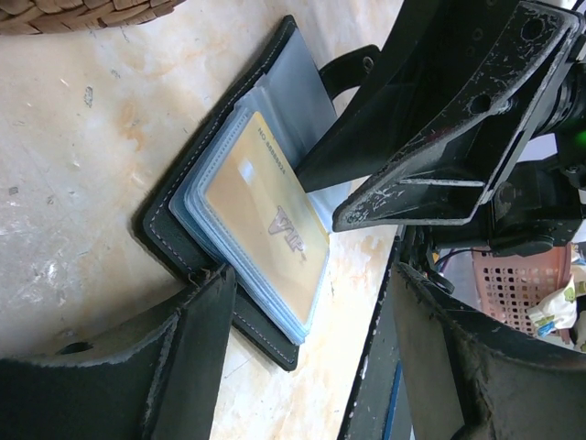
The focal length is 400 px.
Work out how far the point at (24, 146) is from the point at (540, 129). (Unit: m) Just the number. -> 0.243
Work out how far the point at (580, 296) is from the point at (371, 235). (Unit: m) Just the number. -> 0.699
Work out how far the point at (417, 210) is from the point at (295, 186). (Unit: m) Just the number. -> 0.062
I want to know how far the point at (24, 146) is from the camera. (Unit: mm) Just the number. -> 100
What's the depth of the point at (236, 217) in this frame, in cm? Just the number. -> 15.1
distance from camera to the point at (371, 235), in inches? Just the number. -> 12.4
